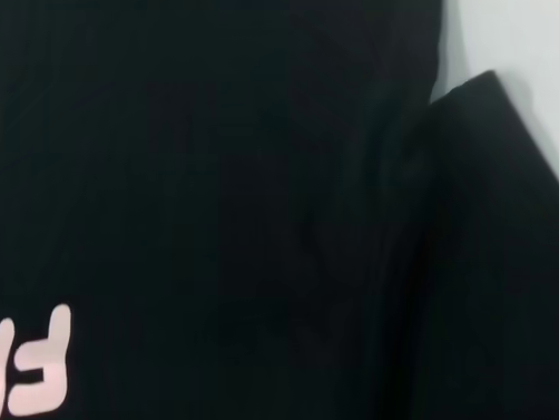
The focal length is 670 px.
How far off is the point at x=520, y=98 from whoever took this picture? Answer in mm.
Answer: 233 mm
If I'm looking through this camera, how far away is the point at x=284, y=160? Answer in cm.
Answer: 27.5 cm
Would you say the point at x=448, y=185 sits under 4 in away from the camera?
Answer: No
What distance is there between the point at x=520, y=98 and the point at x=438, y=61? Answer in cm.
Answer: 3.6 cm
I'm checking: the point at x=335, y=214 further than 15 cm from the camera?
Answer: Yes
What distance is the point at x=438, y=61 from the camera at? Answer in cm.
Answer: 25.4 cm
